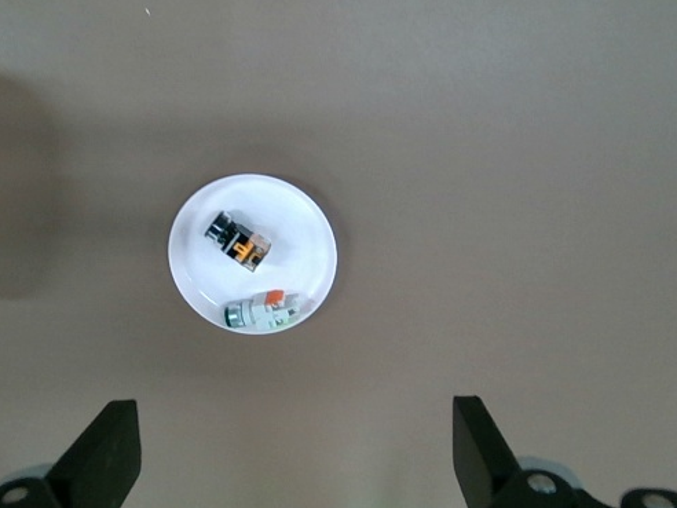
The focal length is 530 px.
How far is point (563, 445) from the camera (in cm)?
65.7
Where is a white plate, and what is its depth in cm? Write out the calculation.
Position in the image: (270, 205)
Opposite edges: (168, 254), (336, 254)
Size in the image = 336 − 168 = 168 px
True size ≈ 18.2 cm
Depth = focal length × true size / size in the image = 530 × 18.2 / 168 = 57.4 cm
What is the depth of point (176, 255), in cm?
58.1
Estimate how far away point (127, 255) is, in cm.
60.2
